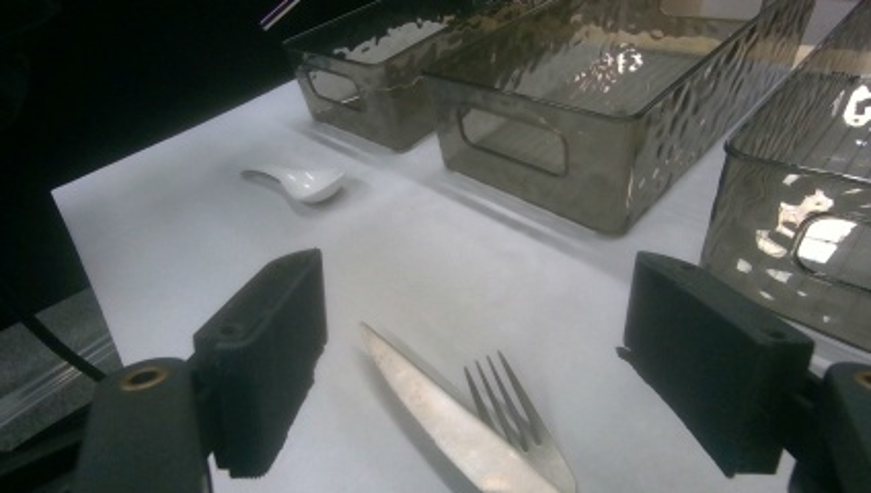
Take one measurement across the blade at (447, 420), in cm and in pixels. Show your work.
True size ≈ 1.7 cm
Edge pixels: (432, 437), (461, 405)
Size in the image = √((461 − 432)² + (437 − 405)²) = 43 px
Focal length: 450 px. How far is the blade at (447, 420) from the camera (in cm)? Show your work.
Distance from the camera = focal length × true size / size in the image = 450 × 1.7 / 43 = 17.8 cm
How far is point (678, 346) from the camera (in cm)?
8.4
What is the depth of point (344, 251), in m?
0.295
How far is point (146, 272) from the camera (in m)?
0.320
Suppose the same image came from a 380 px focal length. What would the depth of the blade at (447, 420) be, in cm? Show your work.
Distance from the camera = focal length × true size / size in the image = 380 × 1.7 / 43 = 15.0 cm
